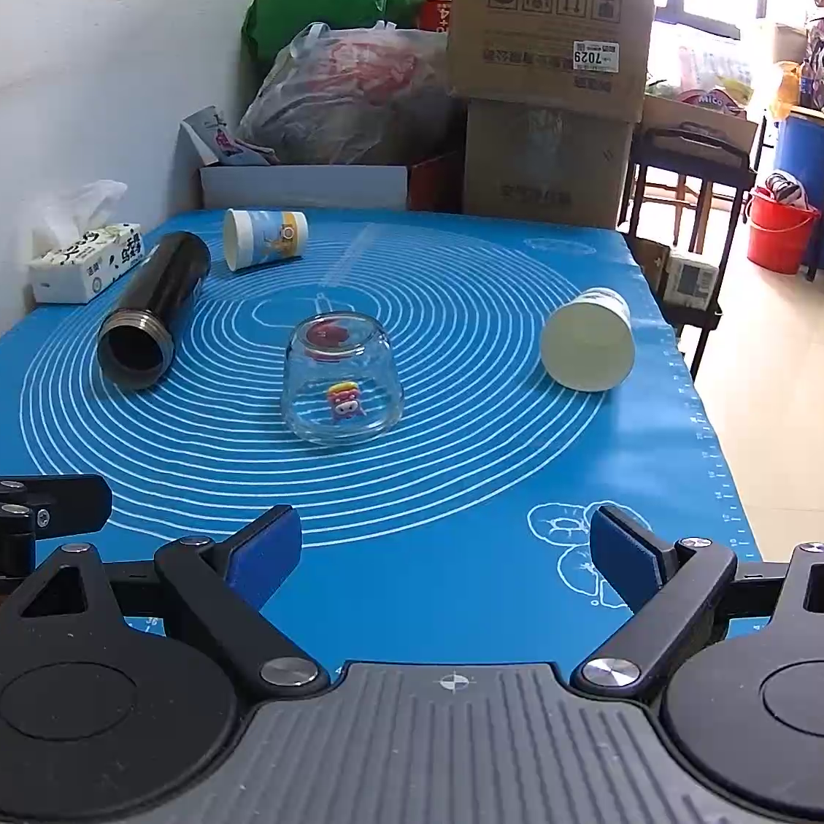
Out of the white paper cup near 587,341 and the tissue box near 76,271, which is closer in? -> The white paper cup.
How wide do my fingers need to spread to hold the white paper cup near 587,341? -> 6.8 cm.
